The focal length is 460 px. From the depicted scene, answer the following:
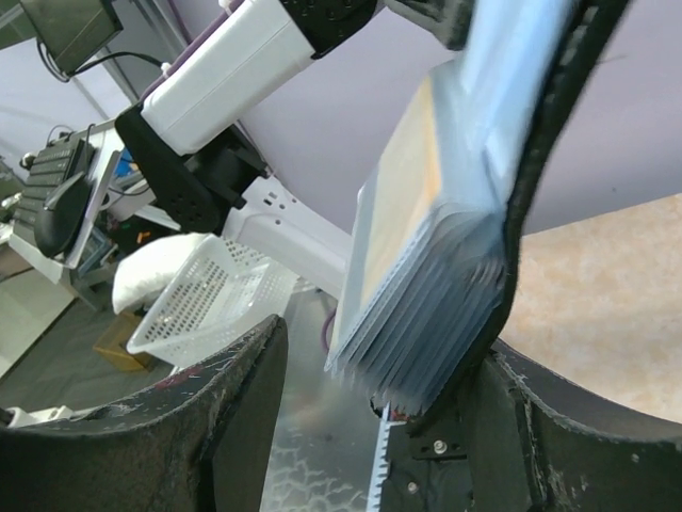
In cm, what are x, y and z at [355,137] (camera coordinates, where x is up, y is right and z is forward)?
(18.3, 2.4, 71.3)

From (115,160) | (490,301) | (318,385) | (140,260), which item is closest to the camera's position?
(490,301)

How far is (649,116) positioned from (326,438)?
1.985ft

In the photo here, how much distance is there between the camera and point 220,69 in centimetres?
33.7

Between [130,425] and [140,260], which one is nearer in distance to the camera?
[130,425]

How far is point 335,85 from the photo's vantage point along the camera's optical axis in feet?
2.198

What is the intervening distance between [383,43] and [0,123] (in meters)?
3.518

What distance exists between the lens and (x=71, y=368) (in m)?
3.120

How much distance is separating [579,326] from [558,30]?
1.732 feet

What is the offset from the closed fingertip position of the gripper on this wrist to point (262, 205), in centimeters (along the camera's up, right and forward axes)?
(7.0, -8.3, 29.9)

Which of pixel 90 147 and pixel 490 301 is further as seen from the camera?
pixel 90 147

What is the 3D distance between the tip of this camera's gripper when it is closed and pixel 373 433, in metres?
0.449

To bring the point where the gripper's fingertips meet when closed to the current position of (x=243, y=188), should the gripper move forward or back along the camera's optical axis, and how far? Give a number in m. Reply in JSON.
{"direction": "forward", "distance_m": 0.299}

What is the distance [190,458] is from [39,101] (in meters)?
4.019

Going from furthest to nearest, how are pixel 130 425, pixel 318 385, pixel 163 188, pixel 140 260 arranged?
pixel 140 260
pixel 318 385
pixel 163 188
pixel 130 425

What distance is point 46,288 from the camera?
14.366ft

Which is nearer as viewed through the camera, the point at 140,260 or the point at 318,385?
the point at 318,385

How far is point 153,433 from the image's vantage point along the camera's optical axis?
63 millimetres

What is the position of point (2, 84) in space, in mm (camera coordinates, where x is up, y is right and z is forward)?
(1128, -2222, 3227)

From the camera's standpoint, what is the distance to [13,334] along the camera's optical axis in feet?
12.998

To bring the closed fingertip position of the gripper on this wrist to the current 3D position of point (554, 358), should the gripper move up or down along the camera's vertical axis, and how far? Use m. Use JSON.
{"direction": "down", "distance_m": 0.096}

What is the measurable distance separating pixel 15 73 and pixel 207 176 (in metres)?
3.690

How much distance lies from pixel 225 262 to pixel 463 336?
3.150 feet

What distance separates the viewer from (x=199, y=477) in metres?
0.076

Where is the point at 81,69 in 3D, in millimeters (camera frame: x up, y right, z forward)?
(271, -377, 704)

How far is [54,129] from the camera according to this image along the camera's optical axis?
341.1 centimetres

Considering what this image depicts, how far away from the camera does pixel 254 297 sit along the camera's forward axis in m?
0.752
